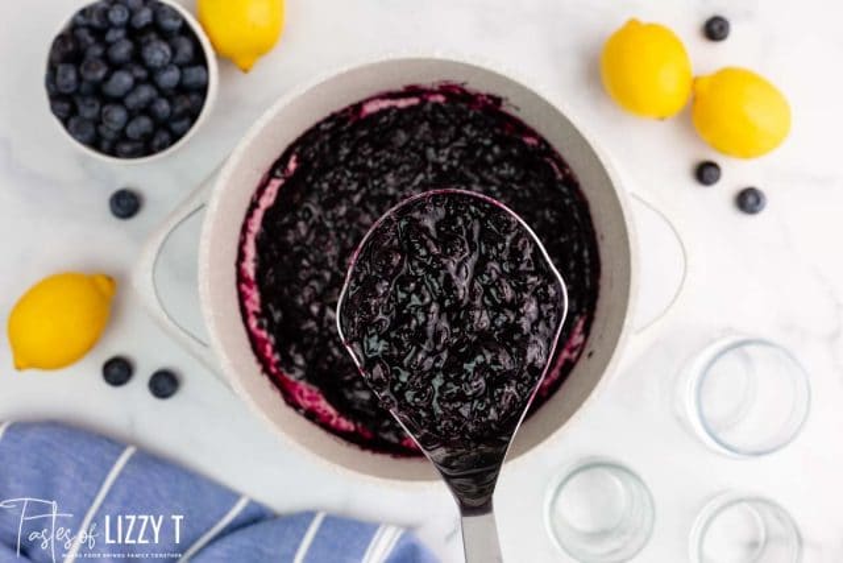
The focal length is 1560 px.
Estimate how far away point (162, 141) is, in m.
0.928
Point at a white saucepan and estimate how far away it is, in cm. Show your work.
Pixel: (258, 164)
Edges: (140, 266), (630, 239)
Span in the image = √((630 − 140)² + (266 − 239)²) = 491 px
Actual span ≈ 27.8 cm
Distance from the camera = focal length × actual span / span in the image = 1560 × 27.8 / 491 = 88.3 cm
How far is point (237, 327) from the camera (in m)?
0.904
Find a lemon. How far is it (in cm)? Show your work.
Pixel: (59, 319)
Edges: (15, 357), (111, 278)
Span in the image = √((111 − 15)² + (357 − 278)²) = 124 px
Actual span ≈ 7.4 cm
Distance from the camera = focal length × actual span / span in the image = 1560 × 7.4 / 124 = 93.1 cm
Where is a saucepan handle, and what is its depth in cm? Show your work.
Pixel: (153, 269)
Edges: (174, 211), (177, 340)
Span in the image = √((177 − 174)² + (340 − 211)²) = 129 px
Actual span ≈ 7.5 cm
Distance from the camera = focal length × actual span / span in the image = 1560 × 7.5 / 129 = 90.7 cm
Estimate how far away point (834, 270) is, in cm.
97.8
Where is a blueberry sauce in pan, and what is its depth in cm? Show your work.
Pixel: (351, 203)
Edges: (250, 340), (538, 135)
Span in the image = √((538 − 250)² + (340 − 135)²) = 354 px
Actual span ≈ 20.7 cm
Distance from the camera = focal length × actual span / span in the image = 1560 × 20.7 / 354 = 91.2 cm
